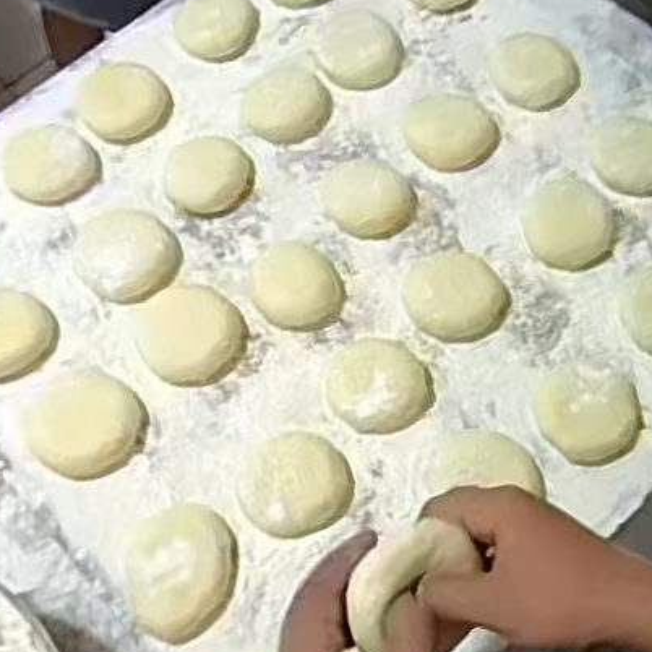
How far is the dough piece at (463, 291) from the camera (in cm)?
68.8
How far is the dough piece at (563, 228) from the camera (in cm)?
72.0
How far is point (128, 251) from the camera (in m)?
0.675
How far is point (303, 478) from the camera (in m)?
0.605
